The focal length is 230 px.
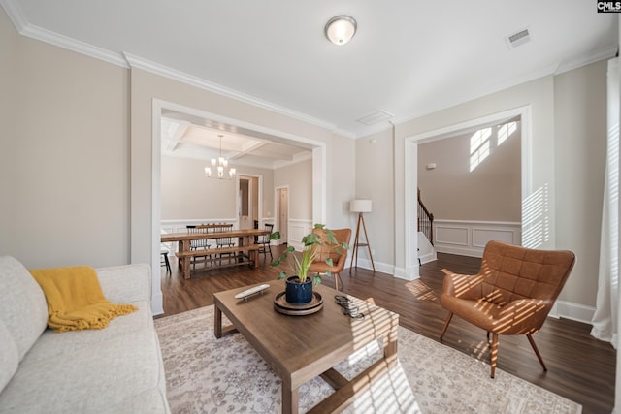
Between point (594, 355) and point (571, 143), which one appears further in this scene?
point (571, 143)

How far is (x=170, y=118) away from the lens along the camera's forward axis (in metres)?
2.99

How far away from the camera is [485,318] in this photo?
5.55 feet

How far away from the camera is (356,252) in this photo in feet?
15.5

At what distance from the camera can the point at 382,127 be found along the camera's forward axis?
436cm

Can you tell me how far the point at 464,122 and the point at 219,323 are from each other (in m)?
3.97

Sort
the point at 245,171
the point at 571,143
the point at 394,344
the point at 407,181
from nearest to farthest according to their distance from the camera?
the point at 394,344
the point at 571,143
the point at 407,181
the point at 245,171

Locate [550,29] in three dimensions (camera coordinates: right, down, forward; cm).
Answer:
(217, -161, 207)

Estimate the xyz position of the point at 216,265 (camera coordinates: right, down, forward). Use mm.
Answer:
(-2019, 1255, 4941)

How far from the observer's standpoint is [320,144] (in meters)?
4.28

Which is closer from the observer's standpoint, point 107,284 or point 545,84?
point 107,284

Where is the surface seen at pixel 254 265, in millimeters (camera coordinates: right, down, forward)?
(-1164, 1215, 4781)

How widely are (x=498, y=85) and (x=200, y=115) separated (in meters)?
3.84

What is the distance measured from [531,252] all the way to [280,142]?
350 cm

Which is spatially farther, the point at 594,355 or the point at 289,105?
the point at 289,105

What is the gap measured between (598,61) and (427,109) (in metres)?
1.70

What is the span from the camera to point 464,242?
5.90 m

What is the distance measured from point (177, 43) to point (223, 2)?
0.78 metres

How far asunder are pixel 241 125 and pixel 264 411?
312 cm

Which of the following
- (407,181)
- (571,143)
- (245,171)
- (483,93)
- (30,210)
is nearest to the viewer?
(30,210)

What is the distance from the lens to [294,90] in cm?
317

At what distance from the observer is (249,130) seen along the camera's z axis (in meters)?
3.39

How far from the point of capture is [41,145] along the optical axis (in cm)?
215
